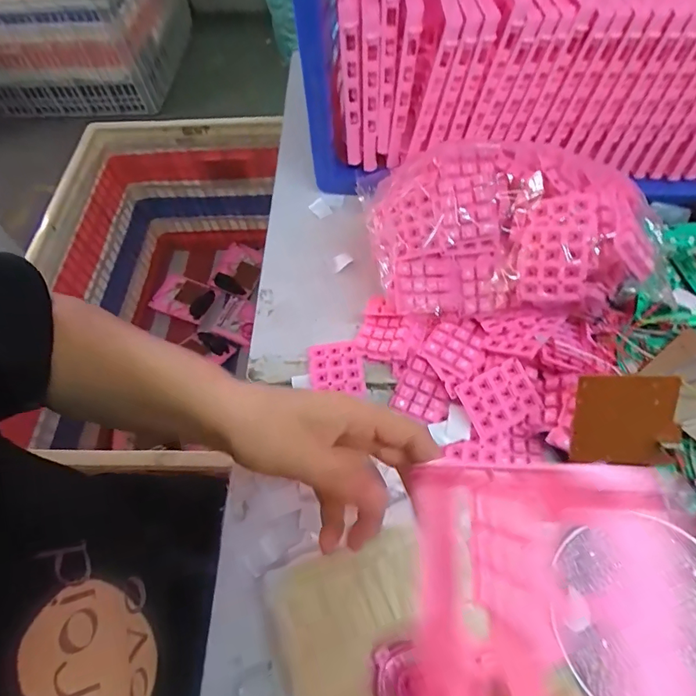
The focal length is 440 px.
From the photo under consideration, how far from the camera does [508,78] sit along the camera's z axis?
42.5 cm

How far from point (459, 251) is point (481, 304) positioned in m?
0.05

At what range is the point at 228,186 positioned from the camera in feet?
3.78

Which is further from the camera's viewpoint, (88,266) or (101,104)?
(101,104)

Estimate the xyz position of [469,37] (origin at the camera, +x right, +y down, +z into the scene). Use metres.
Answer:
(0.109, -0.279, 0.394)

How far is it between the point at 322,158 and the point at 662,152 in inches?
14.63

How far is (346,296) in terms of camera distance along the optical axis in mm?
465

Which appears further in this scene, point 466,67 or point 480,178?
point 466,67

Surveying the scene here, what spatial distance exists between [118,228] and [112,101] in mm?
846

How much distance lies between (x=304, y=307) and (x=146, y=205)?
984 millimetres

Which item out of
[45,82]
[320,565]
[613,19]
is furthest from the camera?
[45,82]

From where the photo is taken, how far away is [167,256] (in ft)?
4.36

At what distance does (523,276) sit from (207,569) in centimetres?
36.1

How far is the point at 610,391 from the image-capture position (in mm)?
326

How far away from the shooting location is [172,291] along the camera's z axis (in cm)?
127.4

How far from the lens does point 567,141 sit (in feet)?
1.55

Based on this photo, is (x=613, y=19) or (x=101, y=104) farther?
(x=101, y=104)

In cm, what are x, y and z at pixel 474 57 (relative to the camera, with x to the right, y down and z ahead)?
(11.9, -27.2, 41.0)

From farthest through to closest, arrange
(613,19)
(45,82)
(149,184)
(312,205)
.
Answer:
(45,82), (149,184), (312,205), (613,19)

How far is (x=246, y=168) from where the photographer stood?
1099 millimetres

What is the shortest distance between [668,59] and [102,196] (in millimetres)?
1159

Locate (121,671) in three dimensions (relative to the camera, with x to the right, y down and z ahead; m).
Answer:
(-0.116, 0.166, 0.225)

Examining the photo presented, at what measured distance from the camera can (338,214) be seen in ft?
1.73
